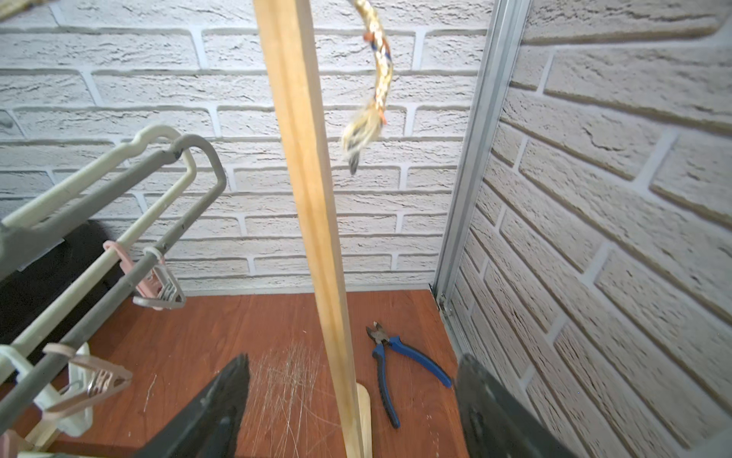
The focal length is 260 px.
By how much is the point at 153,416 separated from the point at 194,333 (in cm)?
12.8

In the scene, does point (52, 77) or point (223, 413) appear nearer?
point (223, 413)

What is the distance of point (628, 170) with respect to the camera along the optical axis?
0.221 meters

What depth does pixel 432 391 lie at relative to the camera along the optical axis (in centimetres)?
39.3

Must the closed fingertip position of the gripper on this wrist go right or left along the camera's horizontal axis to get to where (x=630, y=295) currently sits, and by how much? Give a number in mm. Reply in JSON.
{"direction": "right", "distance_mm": 241}

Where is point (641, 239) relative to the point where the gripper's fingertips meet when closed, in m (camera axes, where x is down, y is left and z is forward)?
(-0.039, -0.240, 0.118)

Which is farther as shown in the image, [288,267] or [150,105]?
[288,267]

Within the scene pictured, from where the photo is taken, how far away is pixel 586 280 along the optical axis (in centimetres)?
26.1

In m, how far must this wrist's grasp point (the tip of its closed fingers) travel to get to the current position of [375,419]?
0.338

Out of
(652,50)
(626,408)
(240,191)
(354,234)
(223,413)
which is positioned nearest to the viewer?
(223,413)

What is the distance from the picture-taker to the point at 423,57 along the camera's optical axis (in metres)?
0.380

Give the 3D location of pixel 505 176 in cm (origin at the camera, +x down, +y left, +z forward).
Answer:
(-6.6, -22.4, 37.6)

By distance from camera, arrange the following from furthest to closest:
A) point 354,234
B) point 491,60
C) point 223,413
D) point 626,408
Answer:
1. point 354,234
2. point 491,60
3. point 626,408
4. point 223,413

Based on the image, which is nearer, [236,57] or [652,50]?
[652,50]

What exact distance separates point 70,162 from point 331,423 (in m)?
0.553

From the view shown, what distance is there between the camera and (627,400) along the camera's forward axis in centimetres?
22.7

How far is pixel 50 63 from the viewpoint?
354 millimetres

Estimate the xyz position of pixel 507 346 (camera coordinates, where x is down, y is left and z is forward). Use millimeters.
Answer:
(170, -231, 383)

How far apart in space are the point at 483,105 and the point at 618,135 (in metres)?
0.185

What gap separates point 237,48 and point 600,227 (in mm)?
478

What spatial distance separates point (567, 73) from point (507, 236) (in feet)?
0.642

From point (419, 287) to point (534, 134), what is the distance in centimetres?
35.3

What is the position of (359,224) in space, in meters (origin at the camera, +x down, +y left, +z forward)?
(-0.001, -0.013, 0.517)

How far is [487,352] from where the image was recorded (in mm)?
433

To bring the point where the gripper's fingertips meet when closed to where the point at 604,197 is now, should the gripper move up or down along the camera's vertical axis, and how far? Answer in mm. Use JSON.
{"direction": "up", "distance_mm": 75}

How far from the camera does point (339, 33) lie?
1.178 feet

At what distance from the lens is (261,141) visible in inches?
16.61
